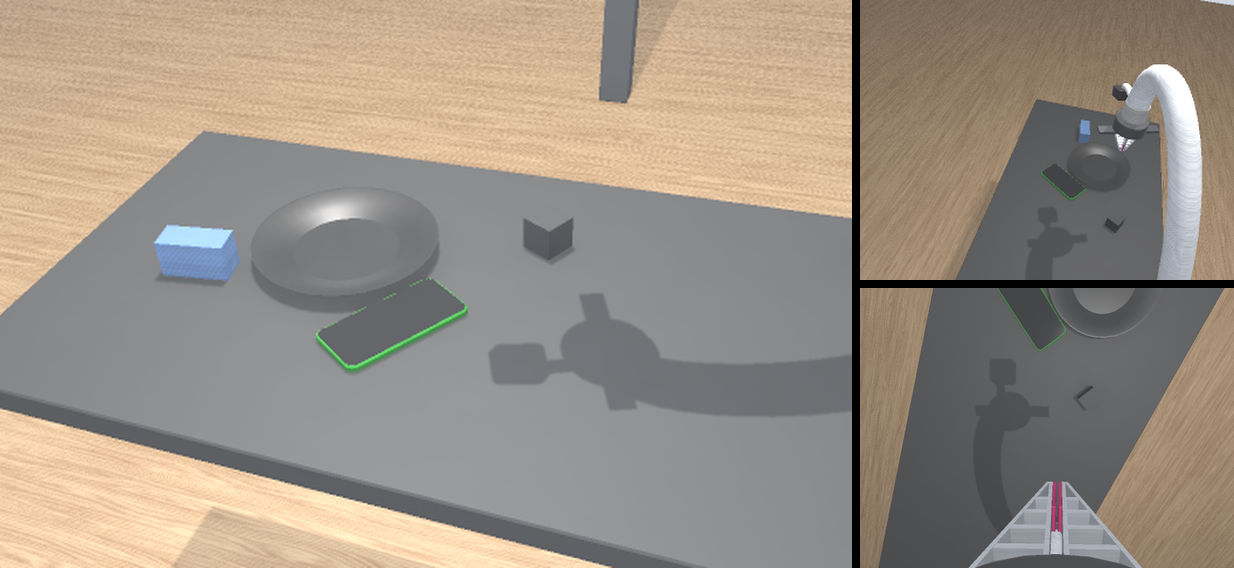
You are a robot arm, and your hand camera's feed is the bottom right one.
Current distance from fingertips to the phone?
approximately 37.3 cm

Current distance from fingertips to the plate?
approximately 38.7 cm

